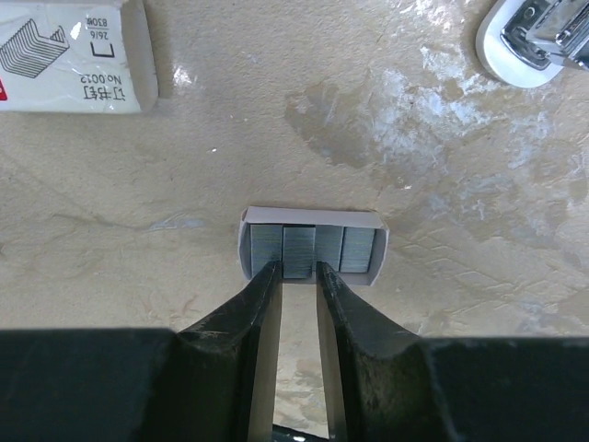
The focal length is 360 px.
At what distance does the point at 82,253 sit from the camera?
16.2 cm

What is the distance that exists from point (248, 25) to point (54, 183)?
0.099 meters

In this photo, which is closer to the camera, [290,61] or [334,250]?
[290,61]

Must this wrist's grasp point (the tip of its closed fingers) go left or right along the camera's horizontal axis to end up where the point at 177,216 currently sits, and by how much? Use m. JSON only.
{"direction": "left", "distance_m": 0.051}

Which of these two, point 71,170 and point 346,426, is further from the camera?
point 71,170

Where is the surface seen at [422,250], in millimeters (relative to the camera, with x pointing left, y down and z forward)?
(-54, 11, 161)

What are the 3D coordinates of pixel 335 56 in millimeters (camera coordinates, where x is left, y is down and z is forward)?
(-11, -57, 120)

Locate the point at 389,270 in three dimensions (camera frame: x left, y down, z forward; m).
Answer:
(-0.040, 0.020, 0.166)

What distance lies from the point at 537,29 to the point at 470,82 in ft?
0.081

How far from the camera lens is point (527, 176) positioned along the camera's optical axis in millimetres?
142

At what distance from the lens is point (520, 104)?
0.420 ft

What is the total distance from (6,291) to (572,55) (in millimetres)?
241

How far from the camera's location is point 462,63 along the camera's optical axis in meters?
0.121

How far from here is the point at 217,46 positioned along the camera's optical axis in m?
0.119

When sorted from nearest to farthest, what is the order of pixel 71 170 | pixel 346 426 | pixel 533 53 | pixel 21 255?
1. pixel 346 426
2. pixel 533 53
3. pixel 71 170
4. pixel 21 255

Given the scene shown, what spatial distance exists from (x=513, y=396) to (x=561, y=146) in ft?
0.460

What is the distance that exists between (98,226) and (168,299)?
0.047 m

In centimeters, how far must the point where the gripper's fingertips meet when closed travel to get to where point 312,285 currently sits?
2.6

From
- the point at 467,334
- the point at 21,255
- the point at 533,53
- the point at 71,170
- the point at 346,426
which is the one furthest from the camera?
the point at 467,334

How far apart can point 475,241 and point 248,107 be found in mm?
111

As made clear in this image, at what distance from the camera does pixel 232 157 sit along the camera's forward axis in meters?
0.139

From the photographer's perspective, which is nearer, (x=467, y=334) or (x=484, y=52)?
(x=484, y=52)

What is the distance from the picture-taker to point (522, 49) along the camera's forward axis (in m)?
0.110

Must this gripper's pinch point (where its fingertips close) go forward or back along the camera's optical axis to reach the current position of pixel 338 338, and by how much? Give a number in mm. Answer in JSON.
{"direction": "back", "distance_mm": 75}

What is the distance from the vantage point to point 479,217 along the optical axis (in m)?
0.152

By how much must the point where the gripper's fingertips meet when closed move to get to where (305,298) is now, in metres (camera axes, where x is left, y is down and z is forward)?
(-0.003, 0.017, 0.026)

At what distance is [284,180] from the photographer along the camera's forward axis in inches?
5.66
